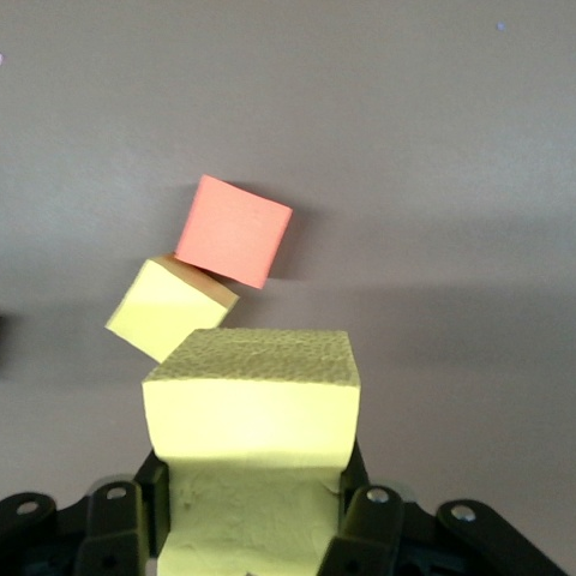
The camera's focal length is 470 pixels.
The width across the orange block @ (234, 227) works out to 6.3 centimeters.
distance from the orange block @ (234, 227) to the yellow block @ (253, 408) is roughly 20.3 centimeters
The orange block @ (234, 227) has a depth from the camera of 31.2 centimeters.
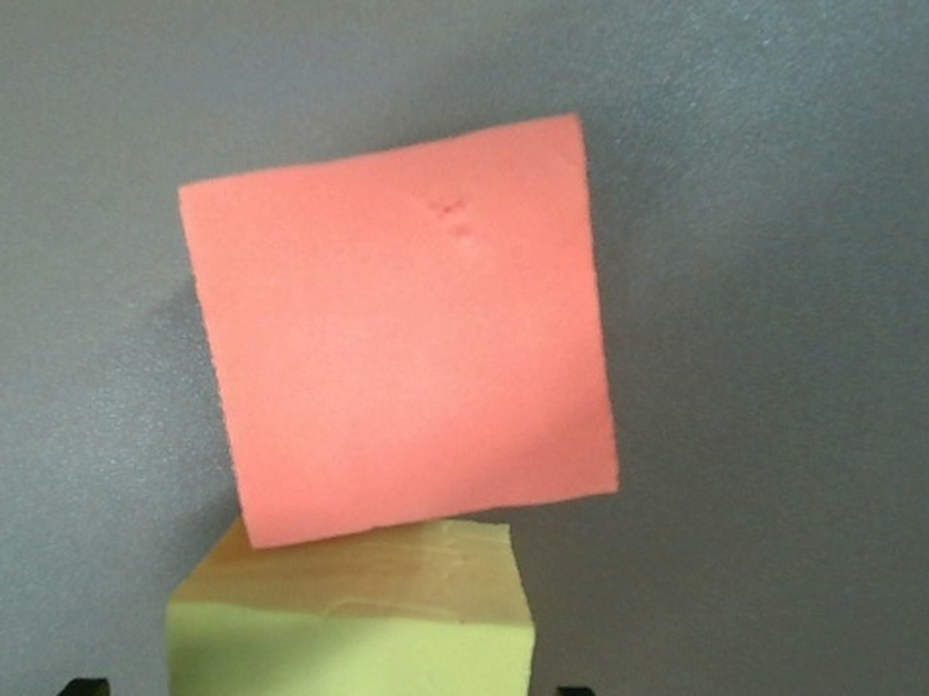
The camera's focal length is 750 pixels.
The width across the salmon-pink block @ (398, 297) works out to 6.1 centimeters.
distance from the salmon-pink block @ (398, 297) to the yellow block @ (350, 673) is roughly 6.4 centimeters
The yellow block @ (350, 673) has a depth from the camera of 13.0 centimeters.
